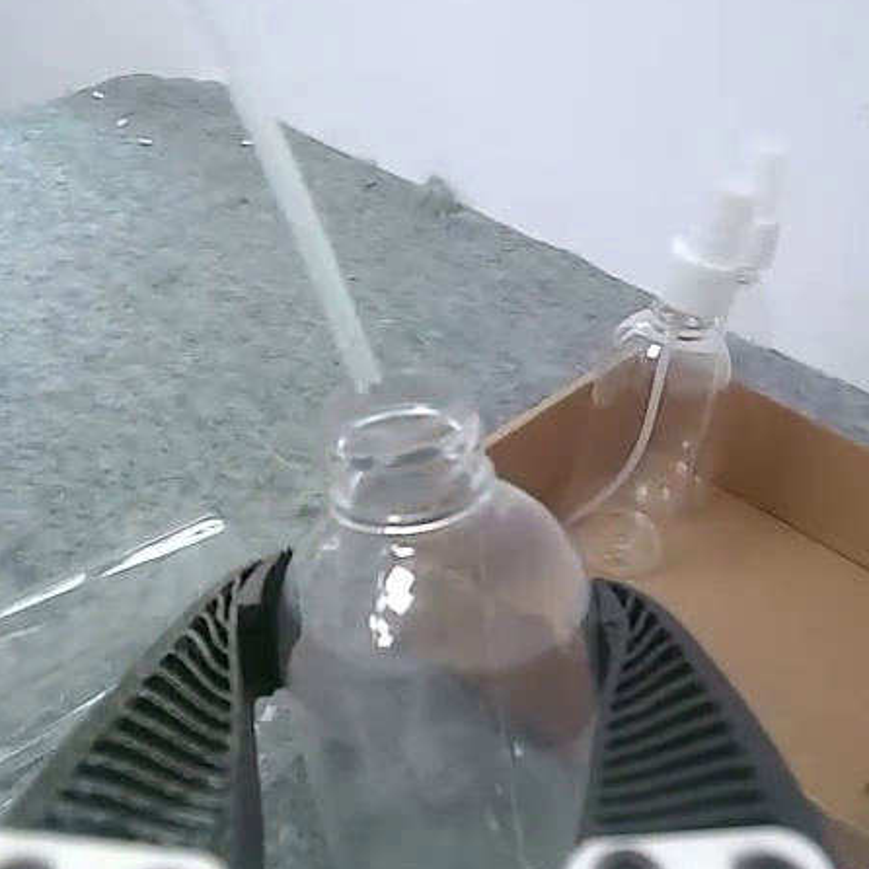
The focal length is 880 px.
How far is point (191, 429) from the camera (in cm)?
36.5
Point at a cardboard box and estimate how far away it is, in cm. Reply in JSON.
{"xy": [844, 585], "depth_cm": 33.5}
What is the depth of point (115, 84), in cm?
67.1
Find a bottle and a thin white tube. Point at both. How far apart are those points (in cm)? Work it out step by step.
Bottle: at (441, 686), depth ≈ 11.0 cm
Thin white tube: at (267, 125), depth ≈ 64.4 cm
Difference in the image plane ≈ 28.2 cm
Depth difference = 64.4 - 11.0 = 53.4 cm
Distance = √(difference in the image plane² + depth difference²) = √(28.2² + 53.4²) = 60.4 cm
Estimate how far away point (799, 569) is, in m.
0.340
